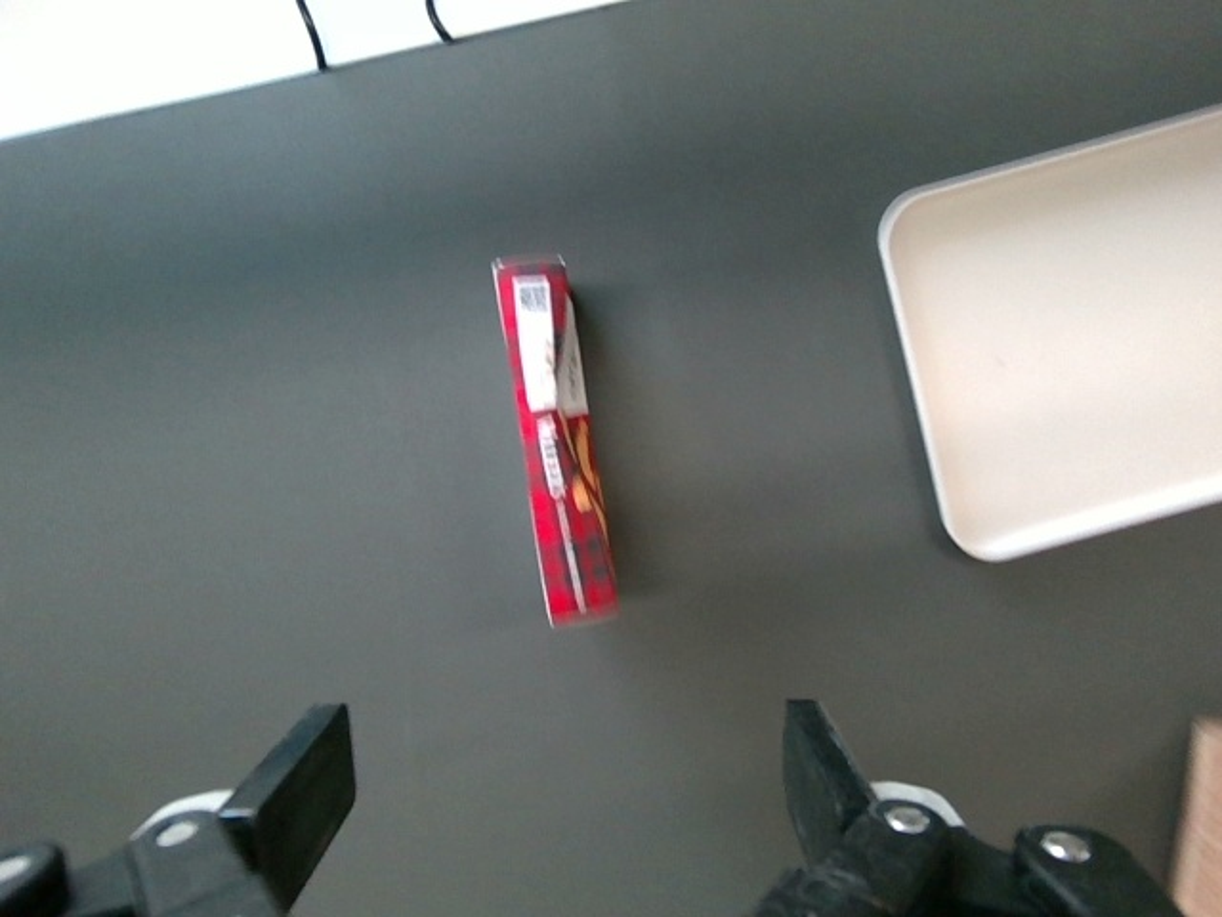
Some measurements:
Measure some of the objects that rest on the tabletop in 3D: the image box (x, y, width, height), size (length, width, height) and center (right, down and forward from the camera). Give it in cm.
1. red box: [493, 256, 124, 371]; [21.4, 4.4, 11.2]; [-3.2, -1.2, 47.5] cm

